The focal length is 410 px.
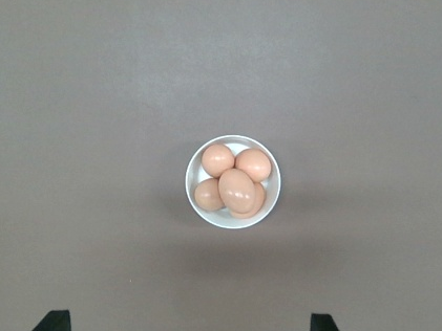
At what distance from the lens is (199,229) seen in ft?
1.861

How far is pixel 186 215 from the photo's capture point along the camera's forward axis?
56.5 cm

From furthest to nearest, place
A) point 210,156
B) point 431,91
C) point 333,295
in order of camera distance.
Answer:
point 333,295, point 431,91, point 210,156

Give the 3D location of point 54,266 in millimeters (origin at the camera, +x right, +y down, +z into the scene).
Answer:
(-240, 146, 579)

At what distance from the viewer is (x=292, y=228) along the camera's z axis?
0.563 meters

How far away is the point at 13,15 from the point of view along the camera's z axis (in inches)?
21.28

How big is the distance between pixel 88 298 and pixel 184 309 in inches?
5.56

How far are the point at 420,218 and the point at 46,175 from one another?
52.2 centimetres

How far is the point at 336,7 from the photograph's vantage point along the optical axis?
0.528 meters

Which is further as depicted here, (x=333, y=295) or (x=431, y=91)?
(x=333, y=295)

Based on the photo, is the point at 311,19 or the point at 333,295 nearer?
the point at 311,19

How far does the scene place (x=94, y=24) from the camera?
1.769 feet

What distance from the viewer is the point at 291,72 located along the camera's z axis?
539 millimetres

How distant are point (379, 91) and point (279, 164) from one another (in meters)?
0.164

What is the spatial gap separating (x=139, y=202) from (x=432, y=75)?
1.407 ft

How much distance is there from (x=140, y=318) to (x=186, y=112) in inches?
12.03

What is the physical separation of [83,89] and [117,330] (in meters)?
0.349

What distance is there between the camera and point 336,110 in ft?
1.782

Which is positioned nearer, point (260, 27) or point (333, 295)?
point (260, 27)

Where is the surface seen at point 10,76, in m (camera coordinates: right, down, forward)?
(-0.285, -0.122, 0.550)

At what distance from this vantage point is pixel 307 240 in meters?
0.565

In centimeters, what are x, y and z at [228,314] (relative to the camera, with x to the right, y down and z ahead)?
(1.1, 21.6, 58.0)

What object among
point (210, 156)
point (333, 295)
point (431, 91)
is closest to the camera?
point (210, 156)
